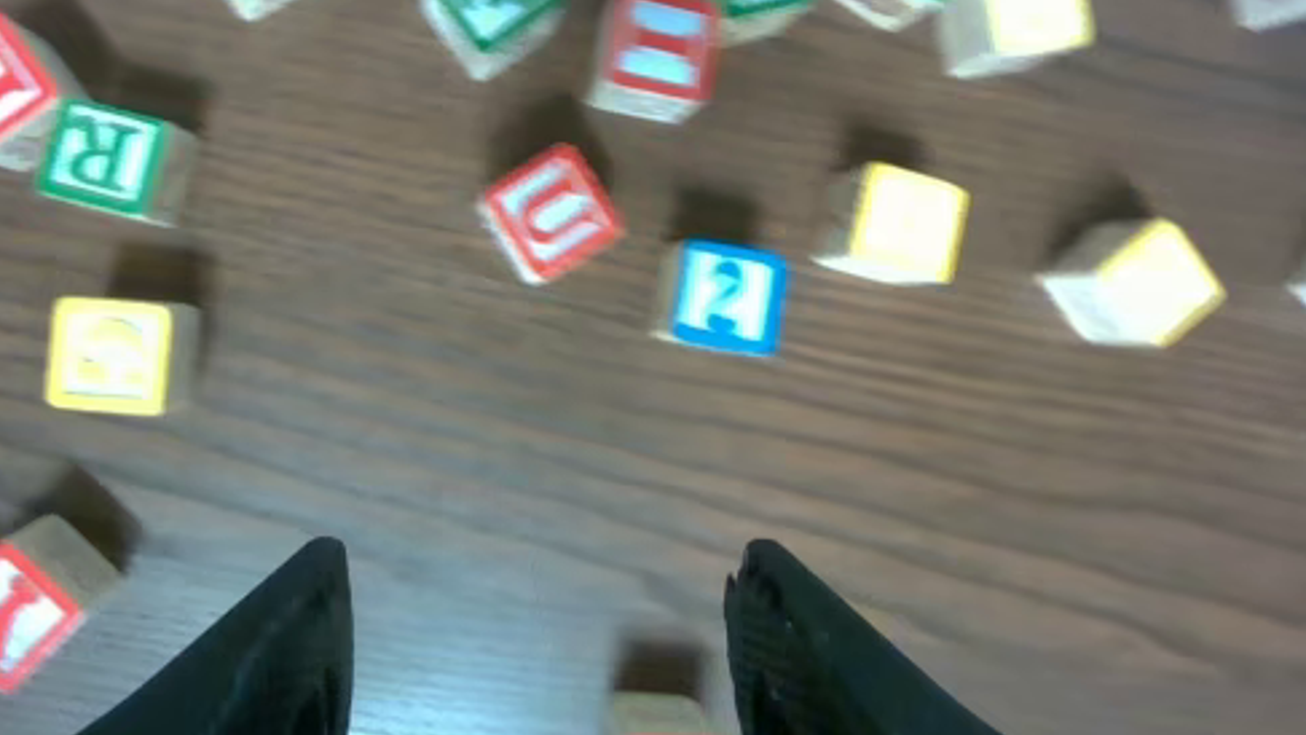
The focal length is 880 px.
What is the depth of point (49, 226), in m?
0.265
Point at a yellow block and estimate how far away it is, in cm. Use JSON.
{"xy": [108, 366], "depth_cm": 23.6}
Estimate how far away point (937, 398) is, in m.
0.292
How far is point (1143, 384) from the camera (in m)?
0.299
